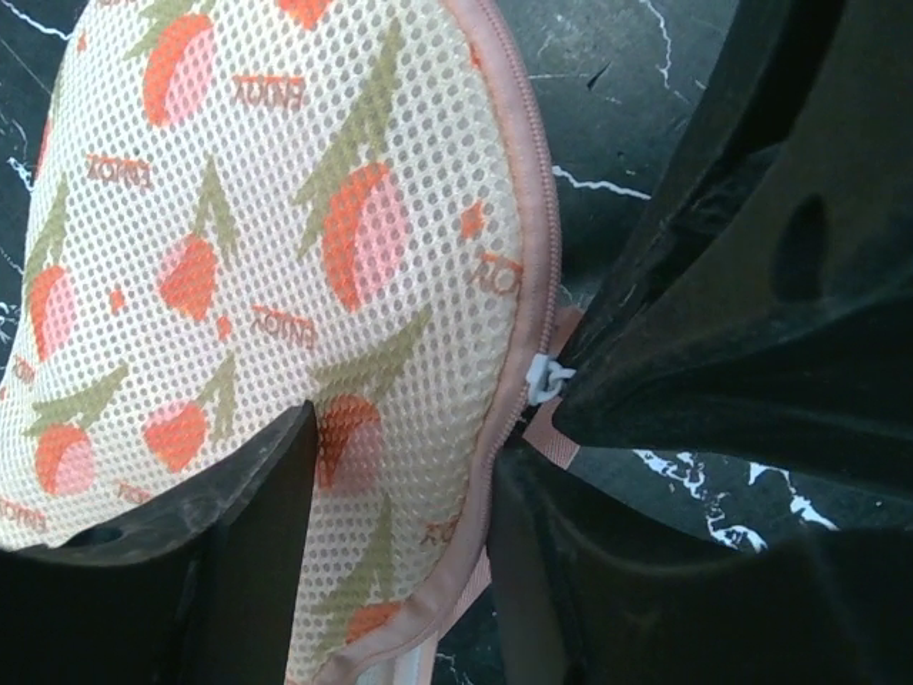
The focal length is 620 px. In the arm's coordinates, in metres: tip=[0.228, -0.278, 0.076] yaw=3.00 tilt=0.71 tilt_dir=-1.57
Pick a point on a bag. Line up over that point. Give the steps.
Bag: pixel (293, 231)
Spot straight below the gripper: (393, 426)
Error right in the picture ≈ -0.021 m
Error up in the picture ≈ 0.046 m
Picture right, in the arm's axes = (cos(yaw), sin(yaw)) = (cos(3.00), sin(3.00)) = (-0.990, 0.141)
Picture up, in the arm's axes = (-sin(yaw), cos(yaw)) = (-0.141, -0.990)
Move = error right × picture right + error up × picture up = -0.021 × (-0.990, 0.141) + 0.046 × (-0.141, -0.990) = (0.014, -0.049) m
New position = tip + move = (0.228, -0.278) + (0.014, -0.049) = (0.242, -0.327) m
Length of the move = √(0.014² + (-0.049)²) = 0.051 m
Already lined up (within 0.02 m)? 0.051 ≥ 0.02, so no
